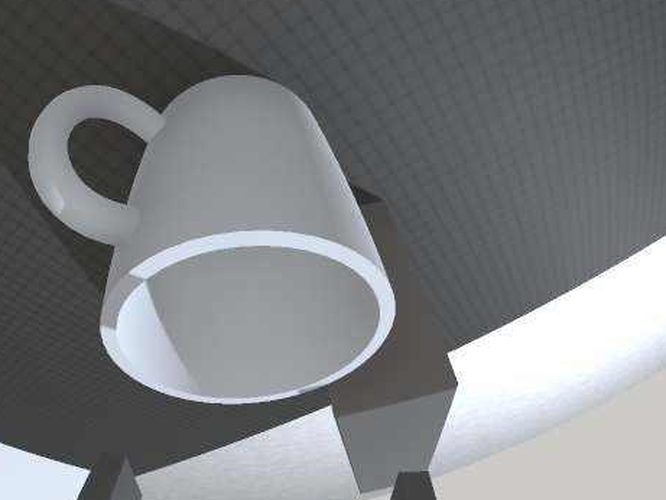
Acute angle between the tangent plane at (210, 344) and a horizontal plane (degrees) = 88
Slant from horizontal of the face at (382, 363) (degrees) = 90
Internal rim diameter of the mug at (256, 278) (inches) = 3
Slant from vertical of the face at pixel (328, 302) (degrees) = 2
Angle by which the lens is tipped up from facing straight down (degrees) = 47
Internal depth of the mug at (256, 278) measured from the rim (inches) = 3
